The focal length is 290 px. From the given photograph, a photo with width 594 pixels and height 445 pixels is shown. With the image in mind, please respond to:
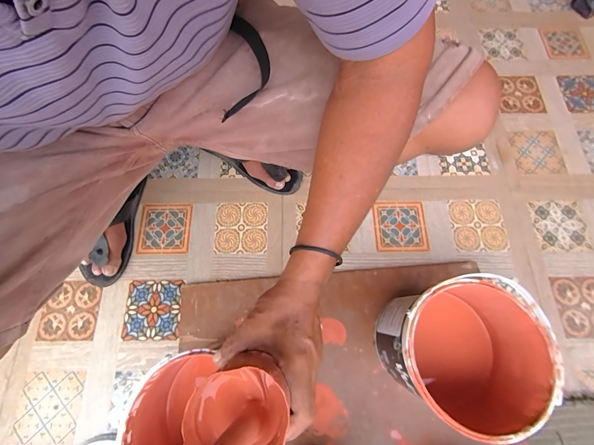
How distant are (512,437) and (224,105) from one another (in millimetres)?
523

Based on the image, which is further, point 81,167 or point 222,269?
point 222,269

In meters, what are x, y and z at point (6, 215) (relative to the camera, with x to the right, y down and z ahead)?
(-0.294, -0.007, 0.290)

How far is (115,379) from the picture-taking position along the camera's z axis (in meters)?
0.548

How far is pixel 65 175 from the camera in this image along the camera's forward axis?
13.21 inches

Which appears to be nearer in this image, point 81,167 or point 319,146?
point 319,146

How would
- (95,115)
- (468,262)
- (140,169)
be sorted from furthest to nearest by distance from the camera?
1. (468,262)
2. (140,169)
3. (95,115)

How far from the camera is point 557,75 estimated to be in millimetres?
745

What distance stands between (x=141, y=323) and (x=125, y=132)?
14.91 inches

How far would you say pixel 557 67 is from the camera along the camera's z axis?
756mm

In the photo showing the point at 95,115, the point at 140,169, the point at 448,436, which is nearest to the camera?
the point at 95,115

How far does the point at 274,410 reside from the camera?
0.281 metres

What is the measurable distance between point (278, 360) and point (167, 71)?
0.958 ft

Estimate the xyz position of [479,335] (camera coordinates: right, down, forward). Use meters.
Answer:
(0.299, 0.185, 0.502)

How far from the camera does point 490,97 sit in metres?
0.302

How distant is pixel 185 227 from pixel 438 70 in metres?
0.533

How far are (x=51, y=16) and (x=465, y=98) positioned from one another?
342 millimetres

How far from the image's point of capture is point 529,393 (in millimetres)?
399

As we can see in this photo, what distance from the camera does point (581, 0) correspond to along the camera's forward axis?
2.549 ft

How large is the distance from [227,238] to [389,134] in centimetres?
44.1

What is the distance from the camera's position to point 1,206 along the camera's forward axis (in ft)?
0.951

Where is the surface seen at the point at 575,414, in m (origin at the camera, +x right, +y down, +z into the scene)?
(0.473, 0.326, 0.531)

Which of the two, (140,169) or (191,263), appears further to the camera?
(191,263)
